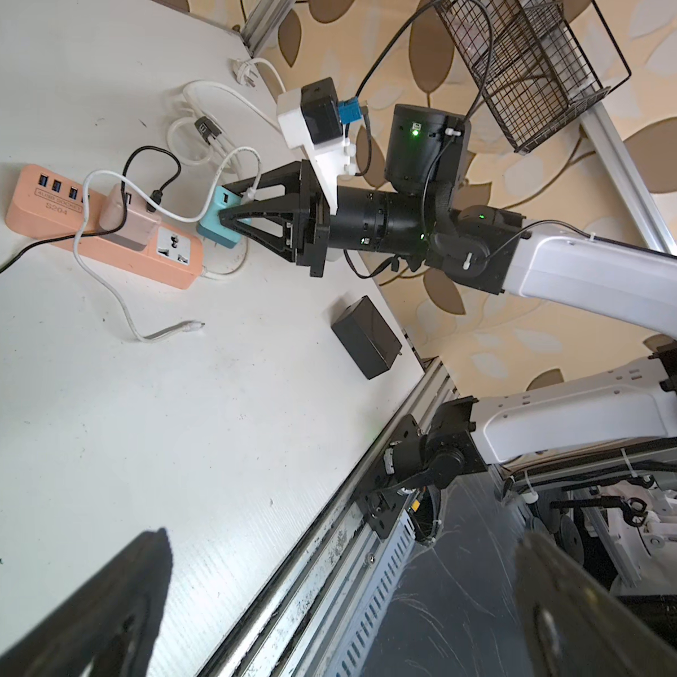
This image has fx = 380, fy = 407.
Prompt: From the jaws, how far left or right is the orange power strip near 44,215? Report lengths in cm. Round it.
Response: left: 25 cm

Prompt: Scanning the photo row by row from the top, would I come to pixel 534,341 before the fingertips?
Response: yes

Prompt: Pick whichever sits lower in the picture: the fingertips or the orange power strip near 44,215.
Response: the fingertips

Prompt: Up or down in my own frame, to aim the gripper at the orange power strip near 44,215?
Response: up

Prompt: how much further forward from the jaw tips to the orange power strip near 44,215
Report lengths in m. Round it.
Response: 0.26 m

